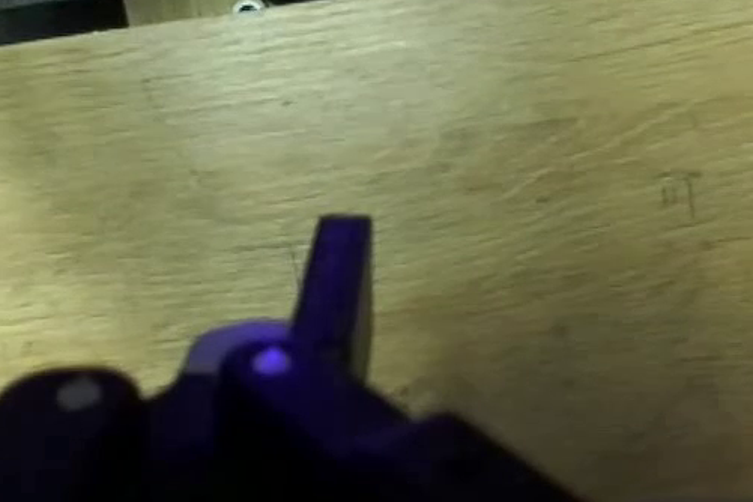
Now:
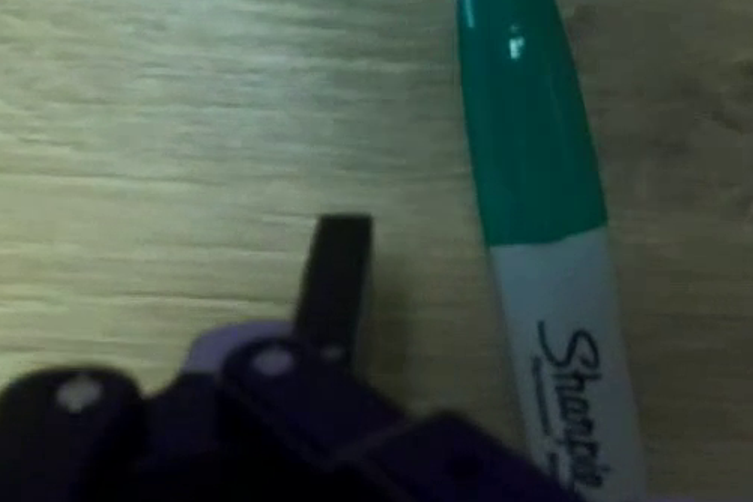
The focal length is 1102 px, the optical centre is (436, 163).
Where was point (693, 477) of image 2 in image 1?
out of view
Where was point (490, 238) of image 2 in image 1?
out of view
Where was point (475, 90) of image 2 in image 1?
hidden
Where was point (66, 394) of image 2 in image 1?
on the gripper
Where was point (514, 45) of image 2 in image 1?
hidden
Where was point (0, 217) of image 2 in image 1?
out of view
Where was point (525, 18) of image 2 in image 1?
hidden
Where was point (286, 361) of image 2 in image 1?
on the gripper
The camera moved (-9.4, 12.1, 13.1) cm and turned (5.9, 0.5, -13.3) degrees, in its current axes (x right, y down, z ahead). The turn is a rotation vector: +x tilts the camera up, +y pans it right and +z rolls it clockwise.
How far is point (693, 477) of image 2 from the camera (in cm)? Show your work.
Match in image 1: out of view, so can't triangulate
Estimated depth ≈ 21.1 cm
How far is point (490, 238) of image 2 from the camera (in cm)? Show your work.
Match in image 1: out of view, so can't triangulate
Estimated depth ≈ 19.9 cm
